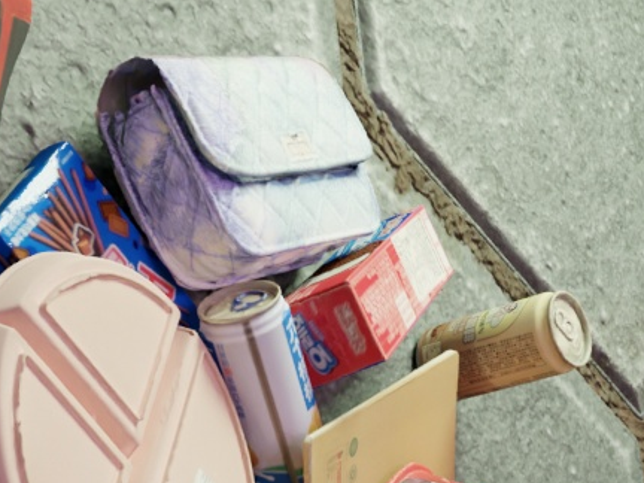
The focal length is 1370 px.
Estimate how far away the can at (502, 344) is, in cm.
97.8
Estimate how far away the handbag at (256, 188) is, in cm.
83.3
